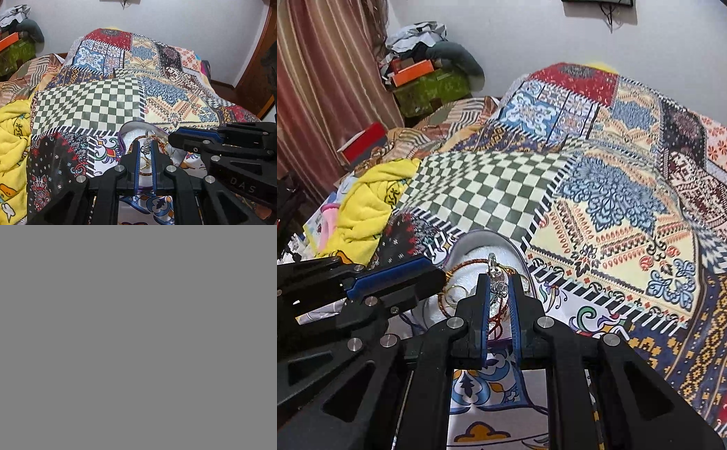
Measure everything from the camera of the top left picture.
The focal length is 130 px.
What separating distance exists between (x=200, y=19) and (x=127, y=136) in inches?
62.40

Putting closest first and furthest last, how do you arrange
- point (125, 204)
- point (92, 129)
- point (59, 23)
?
point (125, 204) → point (92, 129) → point (59, 23)

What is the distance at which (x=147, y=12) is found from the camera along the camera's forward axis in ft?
3.272

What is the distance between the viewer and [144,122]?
189mm

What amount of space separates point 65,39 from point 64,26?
0.168 meters

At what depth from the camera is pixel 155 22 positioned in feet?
3.548

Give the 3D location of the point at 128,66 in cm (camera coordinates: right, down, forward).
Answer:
(-4.5, -19.1, 49.6)

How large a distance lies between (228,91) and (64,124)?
228.9 cm

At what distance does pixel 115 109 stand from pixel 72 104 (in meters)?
0.084

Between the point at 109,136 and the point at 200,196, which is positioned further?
the point at 109,136

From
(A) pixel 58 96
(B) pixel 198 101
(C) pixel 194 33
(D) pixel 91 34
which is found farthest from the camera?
(C) pixel 194 33

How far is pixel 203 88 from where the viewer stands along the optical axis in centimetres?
54.8

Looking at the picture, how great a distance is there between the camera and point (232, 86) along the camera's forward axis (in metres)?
1.787

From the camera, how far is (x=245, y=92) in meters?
1.458

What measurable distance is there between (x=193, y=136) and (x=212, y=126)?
15.3 centimetres

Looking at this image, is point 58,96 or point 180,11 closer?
point 58,96

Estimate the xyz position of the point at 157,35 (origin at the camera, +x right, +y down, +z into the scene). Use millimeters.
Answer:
(203, -869, 1202)

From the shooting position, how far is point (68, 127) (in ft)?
0.580

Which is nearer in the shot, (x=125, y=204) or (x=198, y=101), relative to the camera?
(x=125, y=204)

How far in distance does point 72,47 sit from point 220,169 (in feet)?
2.142

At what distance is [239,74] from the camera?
1.581 meters

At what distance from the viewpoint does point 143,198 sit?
0.436 feet

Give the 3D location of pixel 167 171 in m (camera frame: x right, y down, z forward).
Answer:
(0.018, 0.039, 0.074)
